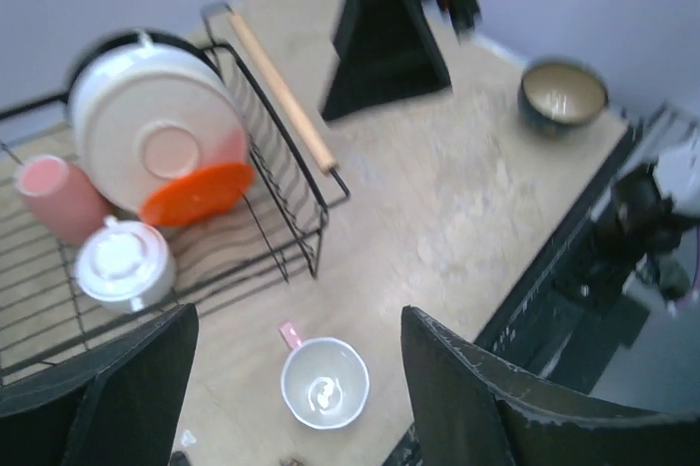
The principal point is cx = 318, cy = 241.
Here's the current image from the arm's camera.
1. Along the camera axes (x right, y down, z forward), how far is the small pink cup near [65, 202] from the camera in each direction? Give signed values in m.
[-0.300, -0.046, 0.506]
2. What translation vector, in m, points from the camera to the mug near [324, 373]? Axes: x right, y down, z forward.
[0.006, 0.159, 0.516]
3. What is the position of the handle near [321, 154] in m, measured from the camera along the axes x right, y down, z forward?
[0.002, -0.084, 0.415]
